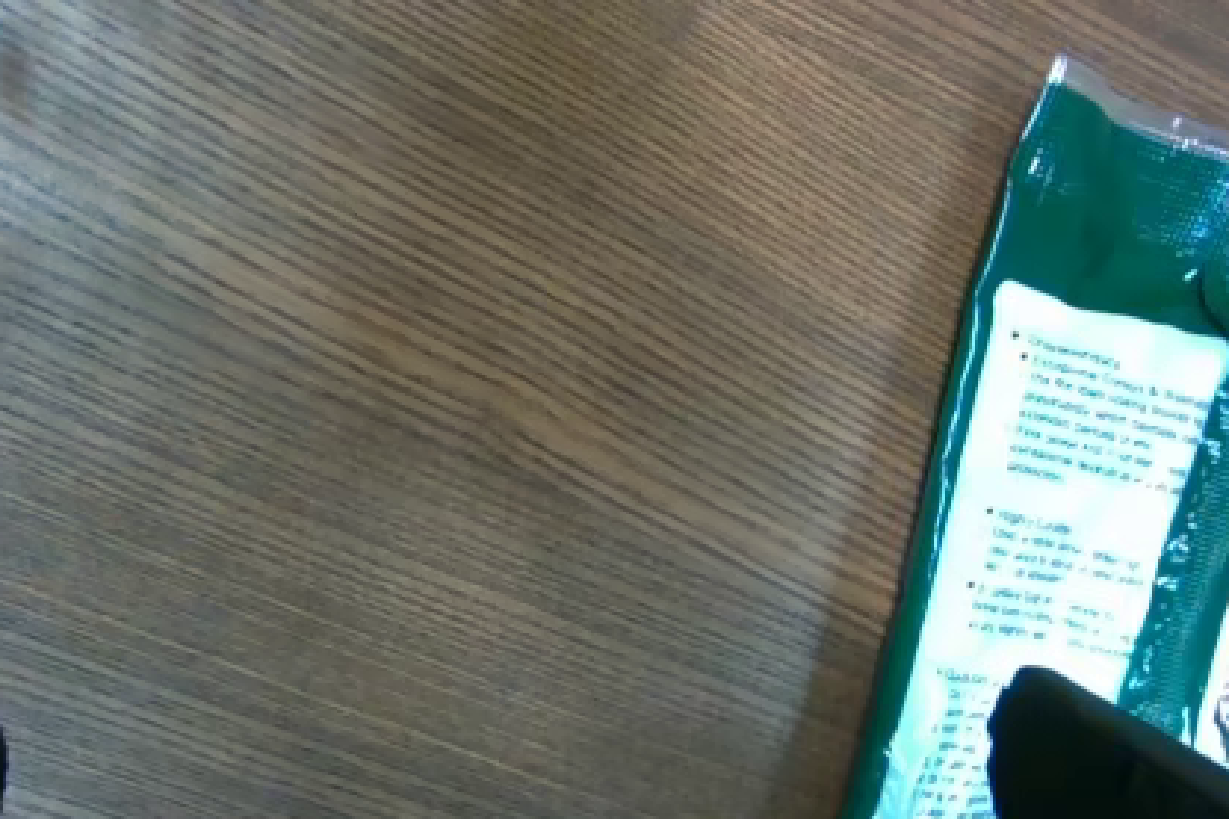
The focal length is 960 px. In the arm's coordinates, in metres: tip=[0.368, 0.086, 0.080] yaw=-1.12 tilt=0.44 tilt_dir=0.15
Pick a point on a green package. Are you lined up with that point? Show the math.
Green package: pixel (1180, 533)
Spot straight below the gripper: (430, 539)
Error right in the image ≈ 0.161 m
Error up in the image ≈ -0.001 m
Image right, in the arm's axes = (cos(yaw), sin(yaw)) = (cos(-1.12), sin(-1.12)) = (0.436, -0.900)
Image up, in the arm's axes = (-sin(yaw), cos(yaw)) = (0.900, 0.436)
Move = error right × image right + error up × image up = 0.161 × (0.436, -0.900) + (-0.001) × (0.900, 0.436) = (0.069, -0.145) m
Goal = tip + move = (0.368, 0.086) + (0.069, -0.145) = (0.437, -0.059) m
Length of the move = √(0.069² + (-0.145)²) = 0.161 m
Lined up (within 0.02 m)? 0.161 ≥ 0.02, so no
